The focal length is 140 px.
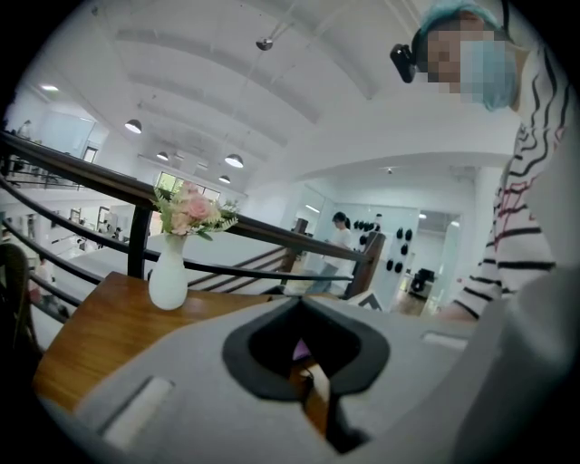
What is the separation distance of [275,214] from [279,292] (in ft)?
6.933

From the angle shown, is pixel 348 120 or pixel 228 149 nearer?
pixel 348 120

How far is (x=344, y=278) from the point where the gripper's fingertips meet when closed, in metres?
1.374

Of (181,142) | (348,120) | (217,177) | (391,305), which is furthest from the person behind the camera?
(217,177)

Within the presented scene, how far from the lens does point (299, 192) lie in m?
3.660

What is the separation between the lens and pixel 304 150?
2977 mm

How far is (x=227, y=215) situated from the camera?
0.315 meters

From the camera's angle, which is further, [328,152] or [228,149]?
[228,149]

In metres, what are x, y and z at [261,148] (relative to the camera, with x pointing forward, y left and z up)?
(4.352, 1.208, 2.960)

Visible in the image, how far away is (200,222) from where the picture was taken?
26.0cm

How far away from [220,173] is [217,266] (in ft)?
19.995

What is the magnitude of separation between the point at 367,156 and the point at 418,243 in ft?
12.587

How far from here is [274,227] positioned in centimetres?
65.1

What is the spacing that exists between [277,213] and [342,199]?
2.349 metres

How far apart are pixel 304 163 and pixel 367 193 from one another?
2.275 metres

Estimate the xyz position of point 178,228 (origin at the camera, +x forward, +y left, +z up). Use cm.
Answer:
(23.8, 24.6, 0.5)

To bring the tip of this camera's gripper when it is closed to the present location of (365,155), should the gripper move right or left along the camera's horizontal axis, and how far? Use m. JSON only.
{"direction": "right", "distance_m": 0.960}

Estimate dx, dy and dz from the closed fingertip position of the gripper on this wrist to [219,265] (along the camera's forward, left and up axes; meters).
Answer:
(0.445, 0.345, -0.102)

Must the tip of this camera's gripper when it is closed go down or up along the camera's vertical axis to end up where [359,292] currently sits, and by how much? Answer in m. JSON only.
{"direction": "down", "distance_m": 0.649}

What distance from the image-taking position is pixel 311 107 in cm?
265.9

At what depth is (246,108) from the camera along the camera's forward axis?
2.821 m

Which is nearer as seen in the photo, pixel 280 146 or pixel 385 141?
pixel 385 141

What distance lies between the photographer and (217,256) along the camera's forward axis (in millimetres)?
1806

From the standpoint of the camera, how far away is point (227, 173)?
5305 millimetres

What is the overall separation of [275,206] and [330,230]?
2208mm

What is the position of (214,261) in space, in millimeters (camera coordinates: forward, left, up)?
(1761, 1157, -432)

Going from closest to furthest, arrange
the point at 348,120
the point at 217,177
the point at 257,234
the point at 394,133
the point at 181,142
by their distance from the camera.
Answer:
the point at 257,234
the point at 394,133
the point at 348,120
the point at 181,142
the point at 217,177
